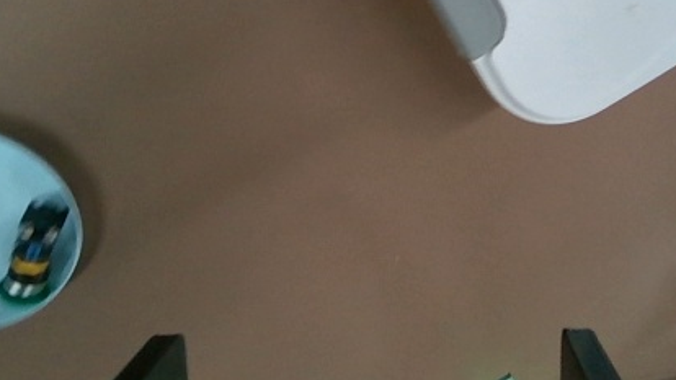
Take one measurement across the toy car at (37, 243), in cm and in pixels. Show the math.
Real size: about 8.7 cm
Edges: (17, 302), (53, 199)
Apparent size = sqrt((53 - 17)^2 + (302 - 199)^2) = 109 px
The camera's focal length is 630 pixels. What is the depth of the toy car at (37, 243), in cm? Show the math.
Depth = focal length * real size / apparent size = 630 * 8.7 / 109 = 50.3 cm
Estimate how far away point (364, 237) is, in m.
0.597
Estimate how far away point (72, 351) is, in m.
0.569
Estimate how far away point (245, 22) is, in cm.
49.9
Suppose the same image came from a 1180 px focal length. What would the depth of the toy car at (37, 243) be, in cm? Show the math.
Depth = focal length * real size / apparent size = 1180 * 8.7 / 109 = 94.2 cm
